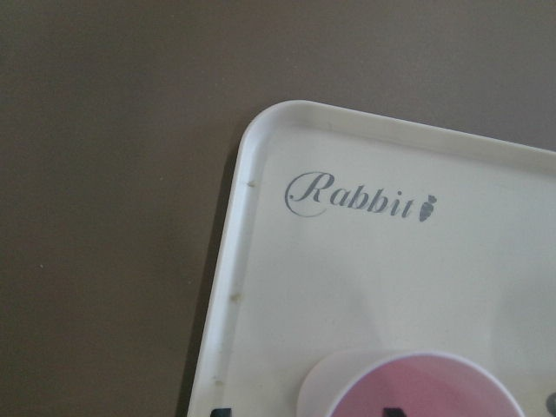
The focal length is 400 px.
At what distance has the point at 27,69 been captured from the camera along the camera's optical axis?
0.731 feet

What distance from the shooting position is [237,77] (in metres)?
0.237

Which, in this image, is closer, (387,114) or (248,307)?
(248,307)

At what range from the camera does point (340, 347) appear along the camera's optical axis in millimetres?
211

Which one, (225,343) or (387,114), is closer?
(225,343)

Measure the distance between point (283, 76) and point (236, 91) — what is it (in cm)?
3.0

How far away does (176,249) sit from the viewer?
0.696 ft

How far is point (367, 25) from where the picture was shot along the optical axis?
0.256m

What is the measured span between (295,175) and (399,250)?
2.82 inches

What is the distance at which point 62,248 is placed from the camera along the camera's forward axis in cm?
20.5

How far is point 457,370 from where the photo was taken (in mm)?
215

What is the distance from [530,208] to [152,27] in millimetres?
249

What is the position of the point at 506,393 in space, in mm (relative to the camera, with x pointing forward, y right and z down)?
(216, 123, 99)

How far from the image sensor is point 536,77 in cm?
26.4

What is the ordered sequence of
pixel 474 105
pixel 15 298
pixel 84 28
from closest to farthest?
pixel 15 298, pixel 84 28, pixel 474 105

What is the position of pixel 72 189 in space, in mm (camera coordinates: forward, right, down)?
(212, -108, -11)

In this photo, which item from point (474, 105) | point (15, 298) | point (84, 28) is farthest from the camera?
point (474, 105)

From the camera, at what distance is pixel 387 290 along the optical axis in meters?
0.220

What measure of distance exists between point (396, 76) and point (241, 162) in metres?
0.114

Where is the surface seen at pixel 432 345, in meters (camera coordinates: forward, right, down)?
(0.217, 0.083, 0.072)

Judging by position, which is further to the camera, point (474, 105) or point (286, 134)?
point (474, 105)

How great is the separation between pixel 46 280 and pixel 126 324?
4.6 cm

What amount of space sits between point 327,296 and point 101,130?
15.2 cm
